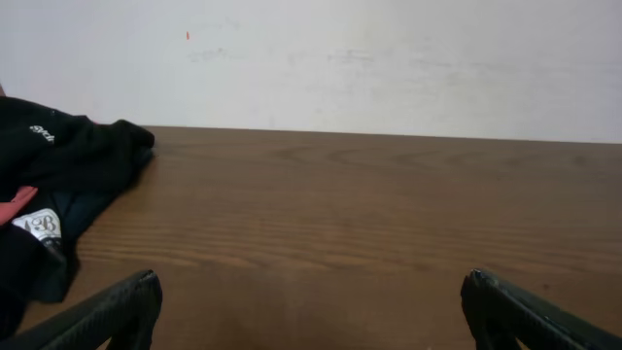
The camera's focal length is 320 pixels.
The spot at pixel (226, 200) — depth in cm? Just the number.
41.4
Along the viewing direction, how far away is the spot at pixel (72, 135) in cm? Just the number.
38.3
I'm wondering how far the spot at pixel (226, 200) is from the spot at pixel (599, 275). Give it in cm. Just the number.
43.2
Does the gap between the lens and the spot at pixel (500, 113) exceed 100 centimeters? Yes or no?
no
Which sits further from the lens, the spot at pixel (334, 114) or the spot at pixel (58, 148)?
spot at pixel (334, 114)
